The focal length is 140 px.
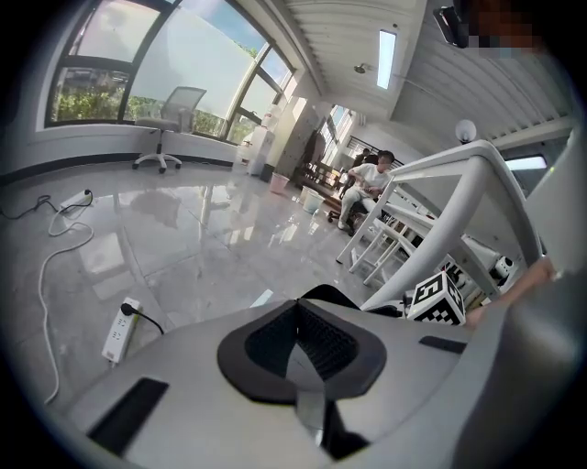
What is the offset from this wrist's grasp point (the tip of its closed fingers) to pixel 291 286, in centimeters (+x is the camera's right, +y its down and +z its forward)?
(-2.6, 21.1, 54.7)

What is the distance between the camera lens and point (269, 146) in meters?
2.270

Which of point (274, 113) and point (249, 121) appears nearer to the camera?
point (274, 113)

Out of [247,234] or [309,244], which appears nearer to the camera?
[247,234]

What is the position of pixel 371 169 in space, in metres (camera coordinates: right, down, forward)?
(0.996, -0.837, 1.593)

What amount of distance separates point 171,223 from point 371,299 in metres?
0.970

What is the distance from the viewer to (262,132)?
6.618ft

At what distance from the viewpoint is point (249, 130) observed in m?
2.413

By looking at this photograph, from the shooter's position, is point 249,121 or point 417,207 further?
point 249,121

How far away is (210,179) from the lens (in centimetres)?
138.7

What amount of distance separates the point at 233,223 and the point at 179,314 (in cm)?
65.9

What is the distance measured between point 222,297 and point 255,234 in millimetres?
498

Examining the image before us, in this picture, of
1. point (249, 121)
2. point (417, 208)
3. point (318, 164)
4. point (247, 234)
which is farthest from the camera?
point (318, 164)

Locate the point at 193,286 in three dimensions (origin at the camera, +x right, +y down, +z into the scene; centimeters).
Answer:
(-37.5, 19.8, 42.5)

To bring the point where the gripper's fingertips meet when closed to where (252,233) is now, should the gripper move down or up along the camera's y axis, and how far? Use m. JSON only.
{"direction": "up", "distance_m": 0.050}

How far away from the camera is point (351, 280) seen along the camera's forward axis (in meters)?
0.932

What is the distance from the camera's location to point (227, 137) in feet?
6.950

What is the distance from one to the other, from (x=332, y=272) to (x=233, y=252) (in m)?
0.647

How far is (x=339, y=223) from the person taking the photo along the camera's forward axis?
196.8 cm

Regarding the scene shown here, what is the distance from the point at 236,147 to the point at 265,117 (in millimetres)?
727

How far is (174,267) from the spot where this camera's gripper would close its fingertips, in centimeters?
59.4

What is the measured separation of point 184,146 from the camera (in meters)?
1.375

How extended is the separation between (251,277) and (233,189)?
1169 millimetres

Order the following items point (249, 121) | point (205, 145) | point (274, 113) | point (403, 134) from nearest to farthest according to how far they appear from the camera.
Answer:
point (205, 145)
point (274, 113)
point (249, 121)
point (403, 134)

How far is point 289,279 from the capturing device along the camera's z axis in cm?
69.0

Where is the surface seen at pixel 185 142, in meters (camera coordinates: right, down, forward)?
(-1.443, -1.198, 1.357)

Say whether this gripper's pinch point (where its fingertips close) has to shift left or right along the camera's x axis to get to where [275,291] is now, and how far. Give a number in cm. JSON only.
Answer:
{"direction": "left", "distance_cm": 9.4}
